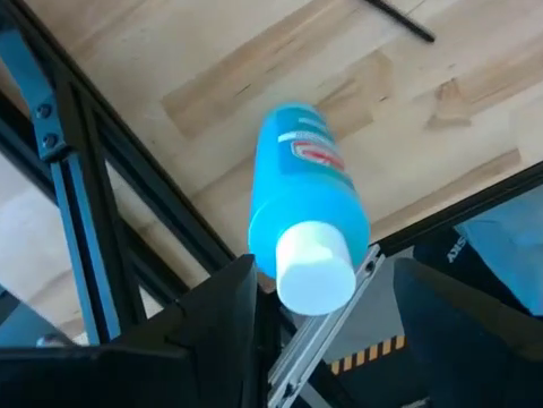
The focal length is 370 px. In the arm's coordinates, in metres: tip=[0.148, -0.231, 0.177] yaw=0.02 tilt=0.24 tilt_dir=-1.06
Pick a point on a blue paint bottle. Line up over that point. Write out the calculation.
Blue paint bottle: at (307, 183)
Going straight down, the gripper lands at: (317, 240)
Gap right in the image ≈ 0.000 m
Gap up in the image ≈ 0.007 m
Image right, in the arm's axes = (cos(yaw), sin(yaw)) = (cos(0.02), sin(0.02)) = (1.000, 0.020)
Image up, in the arm's axes = (-sin(yaw), cos(yaw)) = (-0.020, 1.000)
Move = gap right × image right + gap up × image up = 0.000 × (1.000, 0.020) + 0.007 × (-0.020, 1.000) = (0.000, 0.007) m
Target = tip + move = (0.148, -0.231) + (0.000, 0.007) = (0.148, -0.224) m
Length of the move = √(0.000² + 0.007²) = 0.007 m
Lined up before the move (within 0.02 m)? 0.007 < 0.02, so yes
